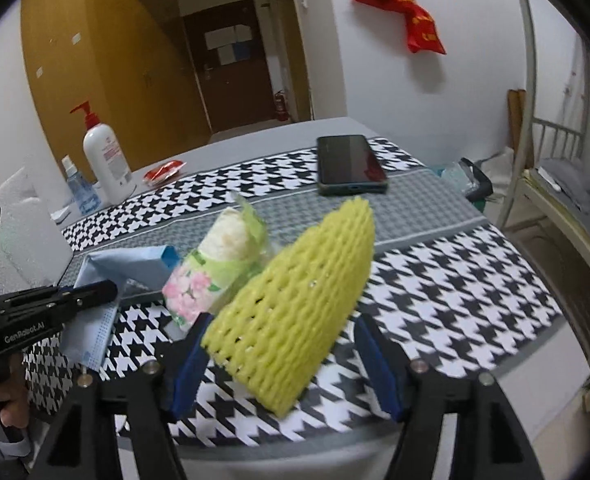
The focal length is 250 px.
> Find the depth of the surface at <364, 274>. A rough figure will do. Say it as you would aloud.
fifteen centimetres
> Please report the distance between the lens and the surface at <208, 85>. A rough figure will do. Say it as you would aloud.
three hundred one centimetres
> What's the length of the vector from the surface at <133, 114> to the surface at <255, 462>? A rough figure will do. Say it as you would aloud.
one hundred eighty-four centimetres
> Which is closer to the camera if you compare the surface at <339, 193> and the surface at <271, 445>?
the surface at <271, 445>
> Which is the far one, the surface at <255, 462> or the surface at <133, 114>?
the surface at <133, 114>
> How far does the surface at <457, 380> lie from the point of view of this shot? A rough figure will do. Say it as you would aloud.
six centimetres
> How distant is the surface at <364, 274> from the surface at <457, 380>? A rough figure will do. Say it as you would aloud.
nine centimetres
